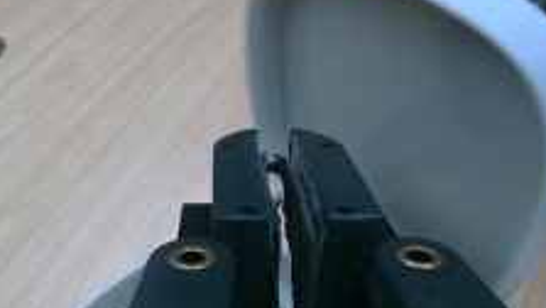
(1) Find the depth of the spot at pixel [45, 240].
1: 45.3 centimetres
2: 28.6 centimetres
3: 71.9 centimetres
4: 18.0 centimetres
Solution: 2
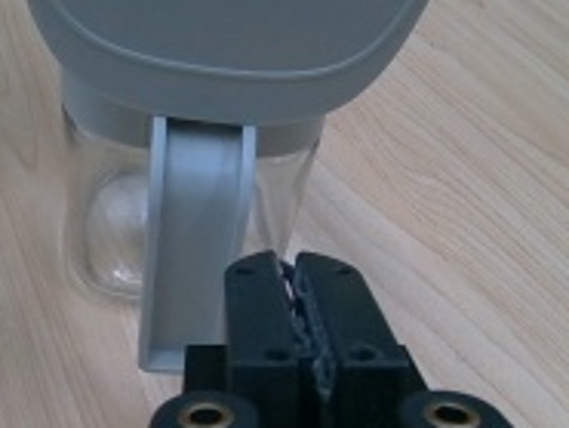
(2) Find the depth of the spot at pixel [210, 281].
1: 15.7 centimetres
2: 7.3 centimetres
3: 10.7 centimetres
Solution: 1
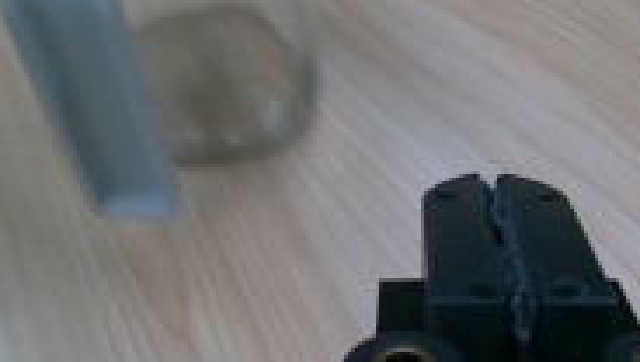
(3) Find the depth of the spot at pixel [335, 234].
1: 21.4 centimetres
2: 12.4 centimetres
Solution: 1
